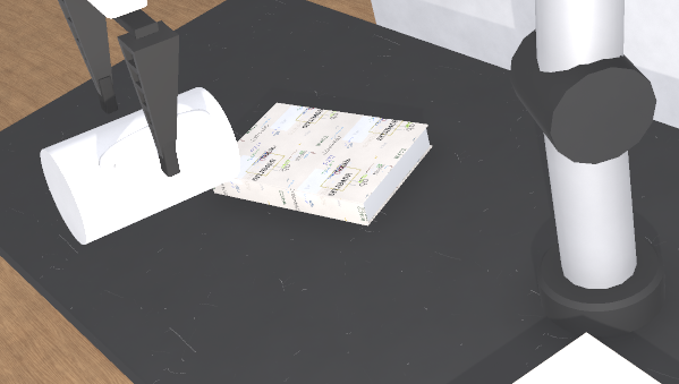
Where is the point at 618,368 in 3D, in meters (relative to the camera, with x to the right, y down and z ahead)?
(0.188, 0.119, 0.725)

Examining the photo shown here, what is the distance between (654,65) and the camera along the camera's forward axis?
1.253 meters

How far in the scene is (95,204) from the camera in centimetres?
65.5

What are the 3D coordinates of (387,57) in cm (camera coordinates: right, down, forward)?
(5.4, -15.4, 122.6)

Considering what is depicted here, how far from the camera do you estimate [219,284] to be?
96.7 cm

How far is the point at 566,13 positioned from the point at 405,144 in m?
0.371

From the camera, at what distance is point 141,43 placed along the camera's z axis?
22.81 inches

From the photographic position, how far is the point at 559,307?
2.664 feet

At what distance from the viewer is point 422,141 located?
1050 millimetres

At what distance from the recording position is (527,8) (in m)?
1.369

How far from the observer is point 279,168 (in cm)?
104.8

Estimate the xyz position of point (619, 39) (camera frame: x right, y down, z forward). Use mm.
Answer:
(179, -98, 693)

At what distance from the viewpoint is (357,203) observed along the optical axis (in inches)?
38.39
